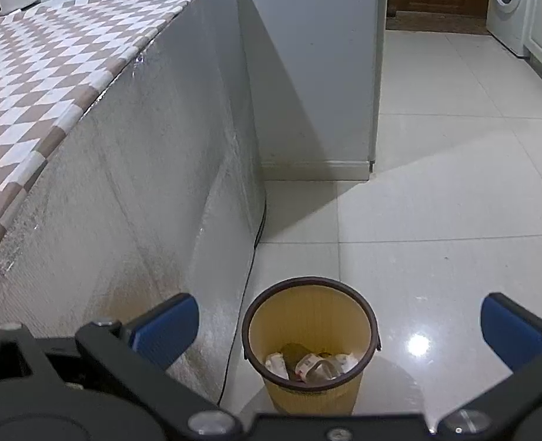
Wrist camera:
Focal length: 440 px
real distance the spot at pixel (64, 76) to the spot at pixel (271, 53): 0.847 meters.
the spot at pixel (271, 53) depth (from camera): 1.238 meters.
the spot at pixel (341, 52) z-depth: 1.214 meters.
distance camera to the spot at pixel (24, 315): 0.302 meters.
